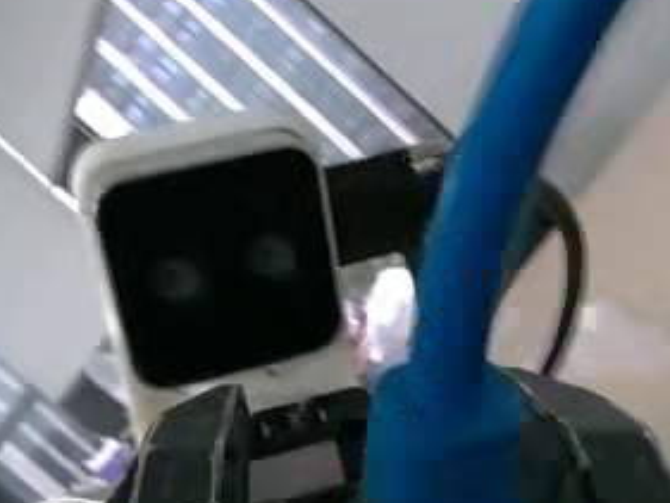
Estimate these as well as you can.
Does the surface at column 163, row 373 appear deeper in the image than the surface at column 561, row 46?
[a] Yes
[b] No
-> a
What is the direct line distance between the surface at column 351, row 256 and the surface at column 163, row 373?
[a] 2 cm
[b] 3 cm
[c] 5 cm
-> c
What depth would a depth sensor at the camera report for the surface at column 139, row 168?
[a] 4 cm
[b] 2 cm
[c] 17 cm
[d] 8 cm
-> c
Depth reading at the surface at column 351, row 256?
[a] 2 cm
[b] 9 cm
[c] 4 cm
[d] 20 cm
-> d
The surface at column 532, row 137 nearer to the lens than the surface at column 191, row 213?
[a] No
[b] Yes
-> b
